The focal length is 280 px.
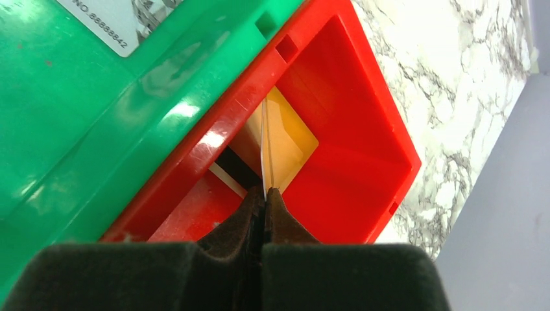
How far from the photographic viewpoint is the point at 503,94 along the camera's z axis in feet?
1.350

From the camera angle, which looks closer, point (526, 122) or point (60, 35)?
point (60, 35)

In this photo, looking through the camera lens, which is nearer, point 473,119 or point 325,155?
point 325,155

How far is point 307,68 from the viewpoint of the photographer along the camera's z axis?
146mm

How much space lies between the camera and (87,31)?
12.4 centimetres

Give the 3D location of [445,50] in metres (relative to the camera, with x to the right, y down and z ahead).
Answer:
(0.179, -0.113, 0.296)

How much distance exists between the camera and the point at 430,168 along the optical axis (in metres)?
0.336

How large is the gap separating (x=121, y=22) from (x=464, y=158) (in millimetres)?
424

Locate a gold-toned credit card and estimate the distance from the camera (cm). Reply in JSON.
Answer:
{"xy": [288, 138], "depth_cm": 20.1}

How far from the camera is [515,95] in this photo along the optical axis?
1.448ft

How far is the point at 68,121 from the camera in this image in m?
0.127

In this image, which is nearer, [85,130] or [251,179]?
[85,130]

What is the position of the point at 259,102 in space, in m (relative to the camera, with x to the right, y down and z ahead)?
(-0.006, -0.018, 0.093)

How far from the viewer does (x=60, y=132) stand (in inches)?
4.99

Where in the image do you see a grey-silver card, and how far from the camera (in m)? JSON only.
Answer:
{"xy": [107, 19], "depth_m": 0.125}

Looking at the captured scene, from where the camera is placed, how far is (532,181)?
40.7 centimetres

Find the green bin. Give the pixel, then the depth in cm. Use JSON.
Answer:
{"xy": [78, 111], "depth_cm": 12.9}

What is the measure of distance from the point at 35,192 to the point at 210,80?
0.339 feet

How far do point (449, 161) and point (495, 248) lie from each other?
157 mm

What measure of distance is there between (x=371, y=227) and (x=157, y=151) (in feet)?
0.398
